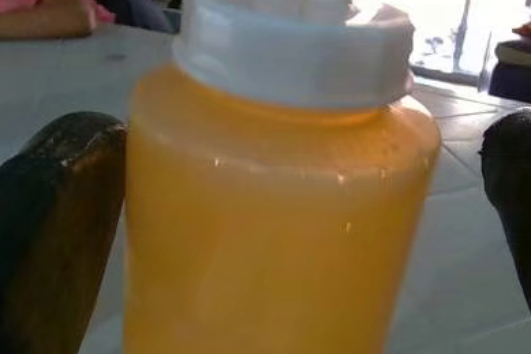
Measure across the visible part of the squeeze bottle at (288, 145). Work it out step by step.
Physical size ~ 4.4 cm
Edge pixels: (130, 142), (440, 148)
Apparent size = sqrt((440 - 130)**2 + (148 - 142)**2) = 310 px
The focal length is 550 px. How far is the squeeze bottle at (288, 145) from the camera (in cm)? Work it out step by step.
Depth = focal length * physical size / apparent size = 550 * 4.4 / 310 = 7.8 cm
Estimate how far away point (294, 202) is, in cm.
7.0
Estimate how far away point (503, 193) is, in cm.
9.3
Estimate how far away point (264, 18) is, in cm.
6.6
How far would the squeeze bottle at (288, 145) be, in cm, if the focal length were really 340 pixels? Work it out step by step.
Depth = focal length * physical size / apparent size = 340 * 4.4 / 310 = 4.8 cm
